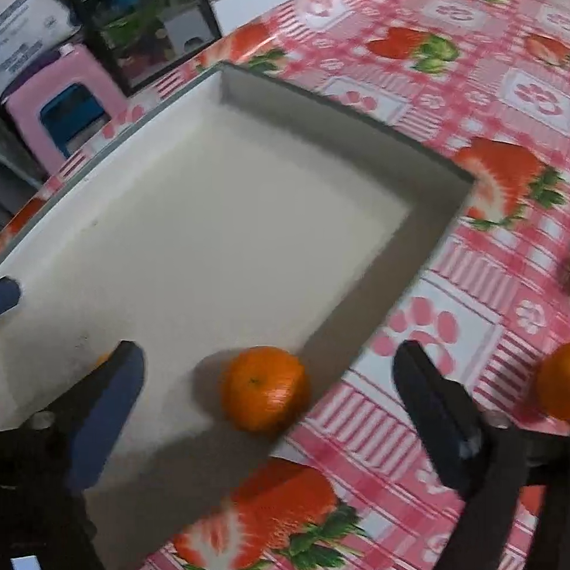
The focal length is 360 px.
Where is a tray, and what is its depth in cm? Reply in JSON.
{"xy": [217, 202], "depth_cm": 22.8}
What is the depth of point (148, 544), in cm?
12.9
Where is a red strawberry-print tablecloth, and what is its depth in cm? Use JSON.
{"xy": [482, 97], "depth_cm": 23.6}
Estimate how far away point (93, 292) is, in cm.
21.2
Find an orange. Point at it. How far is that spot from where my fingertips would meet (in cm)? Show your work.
Where the fingertips would meet: pixel (270, 349), depth ≈ 12.9 cm
Orange: pixel (264, 389), depth ≈ 13.4 cm
Ahead = object depth - fingertip depth = 13.4 - 12.9 = 0.5 cm
Right of the fingertips ≈ -0.2 cm
Down from the fingertips ≈ 1.8 cm
Distance = √(ahead² + right² + down²) = √(0.5² + (-0.2)² + 1.8²) = 1.9 cm
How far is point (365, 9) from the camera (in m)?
0.335
